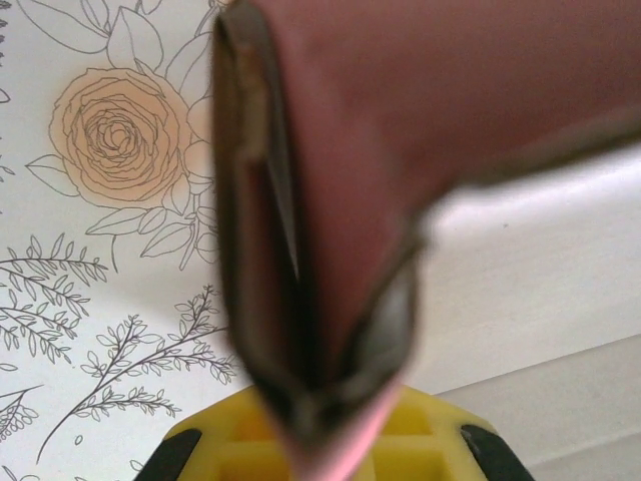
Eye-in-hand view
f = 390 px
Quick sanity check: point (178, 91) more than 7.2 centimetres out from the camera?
yes
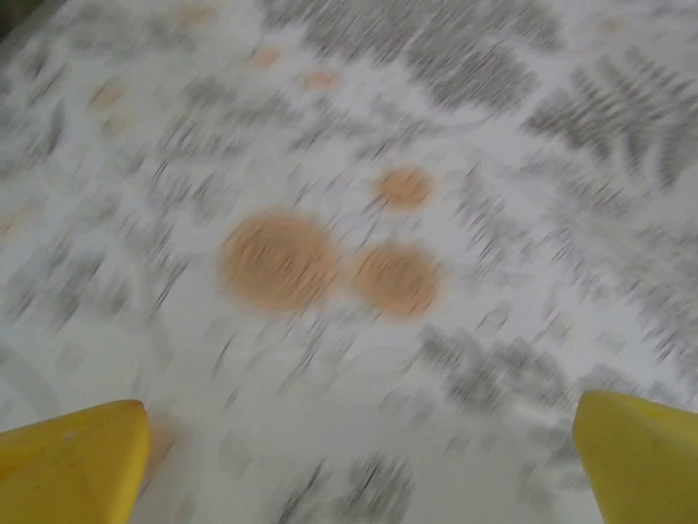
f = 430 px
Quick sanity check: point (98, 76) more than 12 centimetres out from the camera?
yes
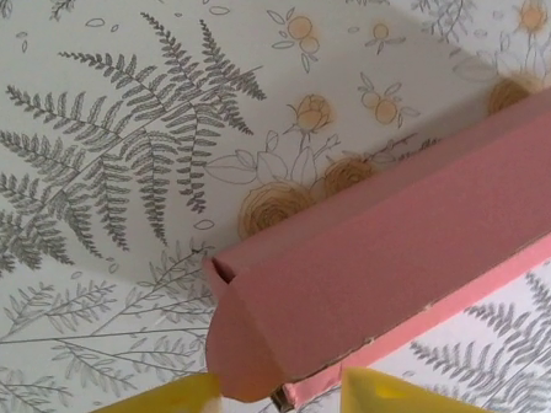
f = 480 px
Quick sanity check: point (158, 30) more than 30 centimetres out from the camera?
no
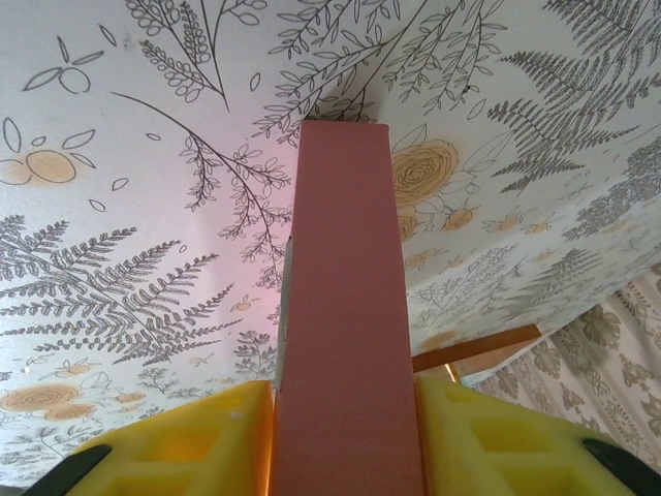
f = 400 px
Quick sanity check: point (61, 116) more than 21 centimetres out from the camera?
no
